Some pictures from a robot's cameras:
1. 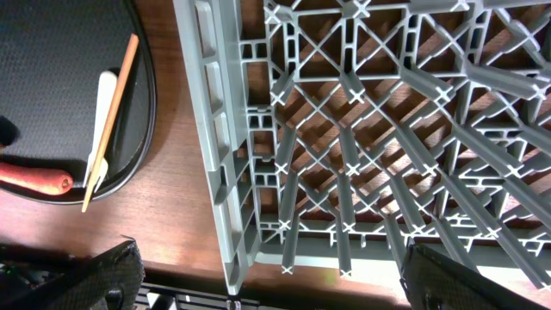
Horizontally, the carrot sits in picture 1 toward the left.
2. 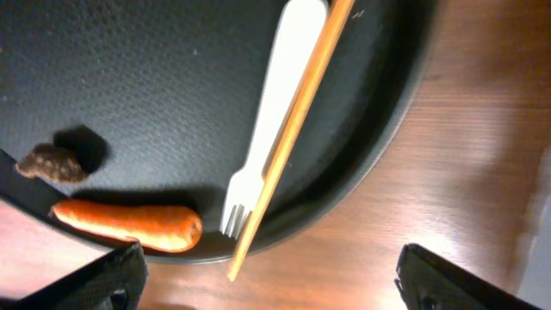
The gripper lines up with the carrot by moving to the left.
